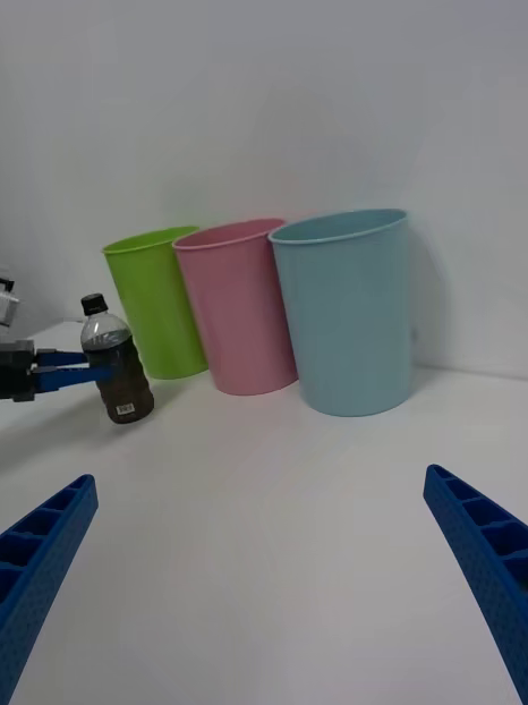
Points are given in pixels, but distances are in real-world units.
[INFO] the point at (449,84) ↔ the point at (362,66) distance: 10 centimetres
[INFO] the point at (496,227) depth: 46 centimetres
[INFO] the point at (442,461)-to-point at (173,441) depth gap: 13 centimetres
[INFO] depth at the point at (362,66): 47 centimetres
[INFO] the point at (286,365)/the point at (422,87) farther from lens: the point at (286,365)
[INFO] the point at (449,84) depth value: 43 centimetres
